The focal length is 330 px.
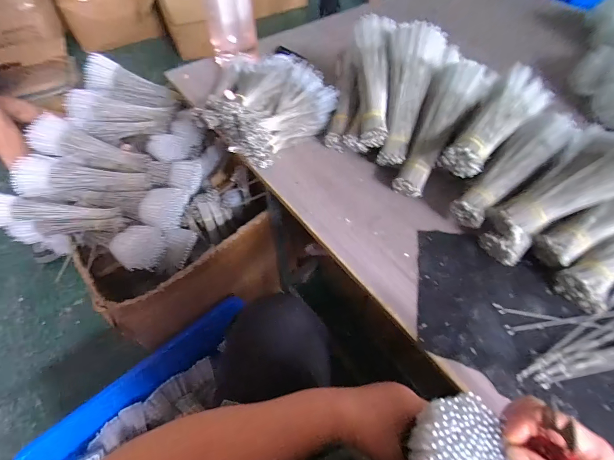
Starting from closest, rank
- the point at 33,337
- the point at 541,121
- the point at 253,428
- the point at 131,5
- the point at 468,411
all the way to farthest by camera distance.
the point at 468,411, the point at 253,428, the point at 541,121, the point at 33,337, the point at 131,5

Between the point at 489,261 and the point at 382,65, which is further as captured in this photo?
the point at 382,65

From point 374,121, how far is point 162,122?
26.47 inches

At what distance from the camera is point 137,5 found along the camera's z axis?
2.182 m

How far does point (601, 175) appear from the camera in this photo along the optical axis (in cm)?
46.0

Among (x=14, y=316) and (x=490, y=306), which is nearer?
(x=490, y=306)

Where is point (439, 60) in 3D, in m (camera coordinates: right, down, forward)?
(0.236, -0.303, 0.581)

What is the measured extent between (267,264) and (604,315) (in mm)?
784

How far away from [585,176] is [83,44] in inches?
113.11

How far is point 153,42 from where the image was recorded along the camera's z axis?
7.270 ft

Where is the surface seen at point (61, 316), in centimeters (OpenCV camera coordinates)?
(-87.5, 30.7, 116.1)

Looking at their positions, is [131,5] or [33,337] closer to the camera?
[33,337]

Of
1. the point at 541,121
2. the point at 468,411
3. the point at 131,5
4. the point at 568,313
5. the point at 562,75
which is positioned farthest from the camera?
the point at 131,5

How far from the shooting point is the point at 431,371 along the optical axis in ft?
1.451

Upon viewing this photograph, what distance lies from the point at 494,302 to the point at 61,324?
1.346m

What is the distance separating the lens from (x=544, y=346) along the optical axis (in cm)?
42.7

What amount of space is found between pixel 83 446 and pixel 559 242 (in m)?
1.089

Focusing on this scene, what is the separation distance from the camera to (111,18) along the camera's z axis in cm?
219.6

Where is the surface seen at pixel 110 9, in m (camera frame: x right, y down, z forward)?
(-1.304, -1.463, 2.161)

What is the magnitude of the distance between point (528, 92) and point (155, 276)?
980 mm

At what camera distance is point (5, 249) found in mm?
1313

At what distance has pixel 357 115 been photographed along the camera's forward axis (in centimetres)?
59.4

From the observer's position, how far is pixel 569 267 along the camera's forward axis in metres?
0.461
